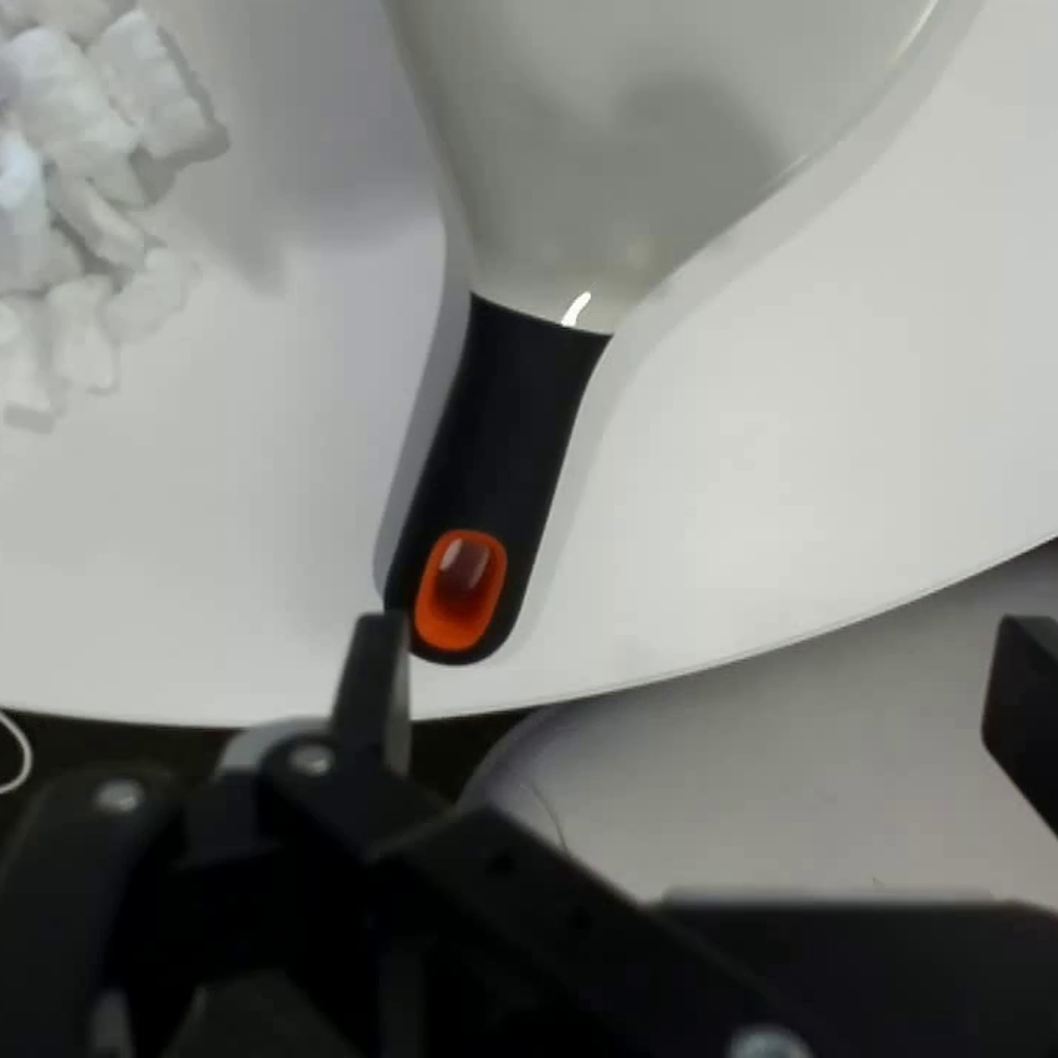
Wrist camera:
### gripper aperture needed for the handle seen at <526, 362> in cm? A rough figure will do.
3

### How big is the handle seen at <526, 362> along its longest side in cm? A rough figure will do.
9

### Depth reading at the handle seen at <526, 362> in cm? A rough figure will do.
26

